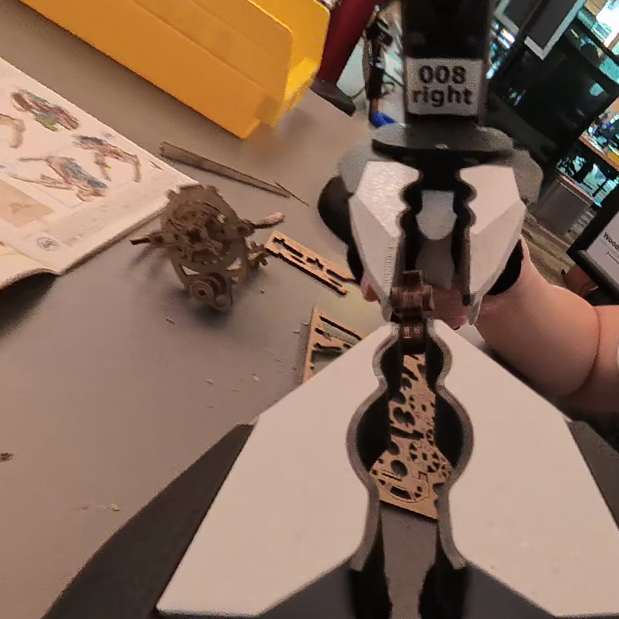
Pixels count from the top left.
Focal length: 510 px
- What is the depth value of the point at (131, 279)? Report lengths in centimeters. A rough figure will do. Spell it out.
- thirty centimetres
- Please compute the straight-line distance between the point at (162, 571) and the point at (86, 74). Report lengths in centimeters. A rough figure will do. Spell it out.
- forty-five centimetres
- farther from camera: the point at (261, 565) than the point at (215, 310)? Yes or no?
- no
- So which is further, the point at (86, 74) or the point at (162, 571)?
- the point at (86, 74)
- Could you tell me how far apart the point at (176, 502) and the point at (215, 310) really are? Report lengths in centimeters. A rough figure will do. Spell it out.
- twenty-three centimetres
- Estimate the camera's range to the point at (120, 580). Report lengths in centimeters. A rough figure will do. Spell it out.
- seven centimetres
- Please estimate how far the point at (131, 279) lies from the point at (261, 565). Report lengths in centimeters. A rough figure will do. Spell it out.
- twenty-five centimetres
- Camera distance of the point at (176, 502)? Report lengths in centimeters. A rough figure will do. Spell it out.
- eight centimetres
